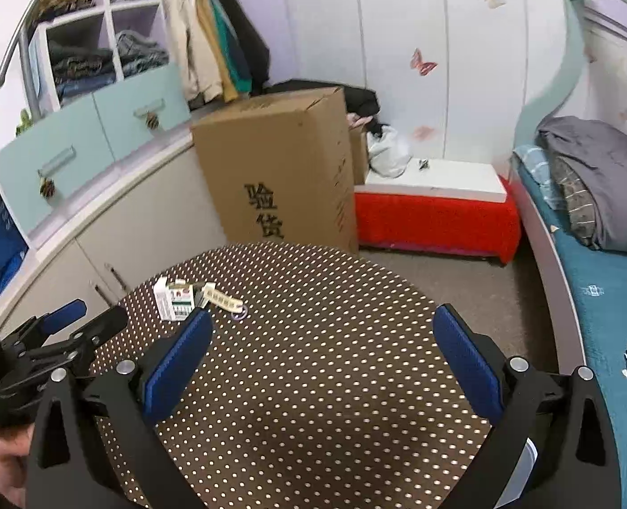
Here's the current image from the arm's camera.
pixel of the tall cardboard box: (285,174)
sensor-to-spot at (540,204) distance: 814 millimetres
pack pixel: (176,299)
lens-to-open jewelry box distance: not visible
